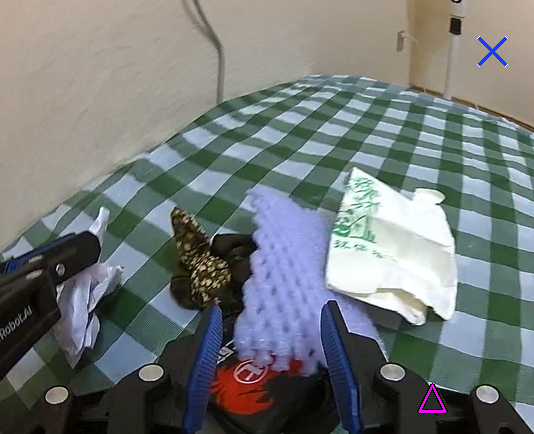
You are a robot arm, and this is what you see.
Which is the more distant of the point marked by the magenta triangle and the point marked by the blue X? The point marked by the blue X
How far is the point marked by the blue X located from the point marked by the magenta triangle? 1.545 meters
